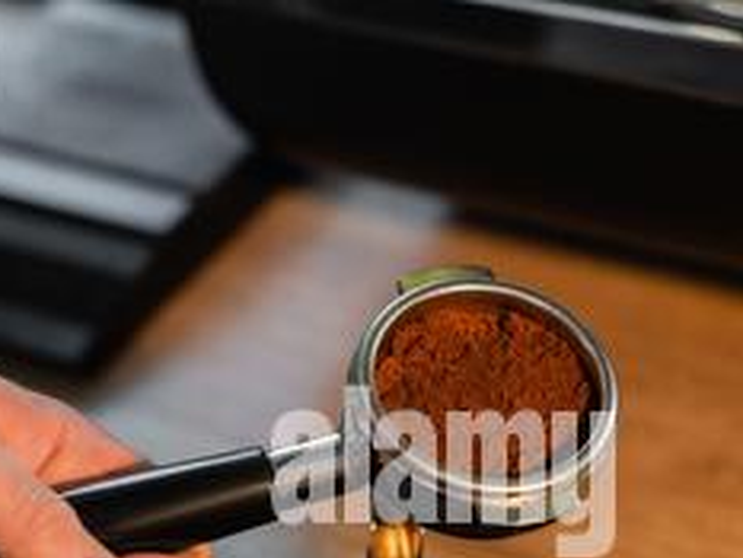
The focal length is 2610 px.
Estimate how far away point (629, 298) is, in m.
0.893
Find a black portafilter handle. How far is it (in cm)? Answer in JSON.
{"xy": [97, 505], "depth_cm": 67.3}
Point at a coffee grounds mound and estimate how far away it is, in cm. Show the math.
Pixel: (483, 374)
Edges: (381, 349), (591, 406)
Span in the image = sqrt((591 - 381)**2 + (406 - 349)**2) = 218 px
Actual span ~ 5.2 cm
Distance = focal length * actual span / span in the image = 2610 * 5.2 / 218 = 62.3 cm
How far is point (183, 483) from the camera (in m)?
0.658
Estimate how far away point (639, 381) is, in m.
0.863
